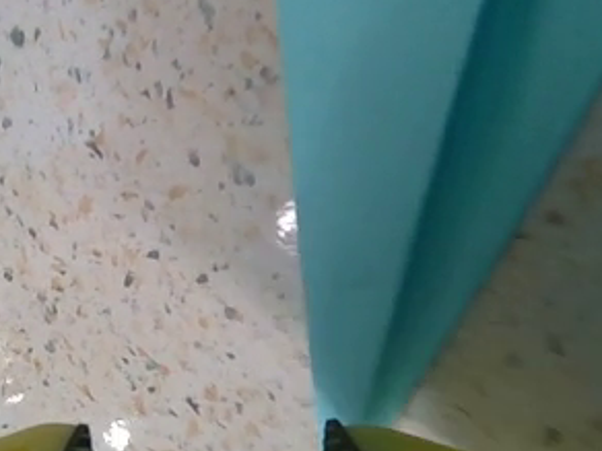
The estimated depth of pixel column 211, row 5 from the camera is 10.5 centimetres.
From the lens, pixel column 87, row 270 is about 13.6 centimetres away.
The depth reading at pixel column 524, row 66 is 8.5 centimetres.
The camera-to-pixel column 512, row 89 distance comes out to 8.7 centimetres.
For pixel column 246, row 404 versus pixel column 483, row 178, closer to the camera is pixel column 483, row 178.
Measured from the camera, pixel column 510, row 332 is 9.5 centimetres away.
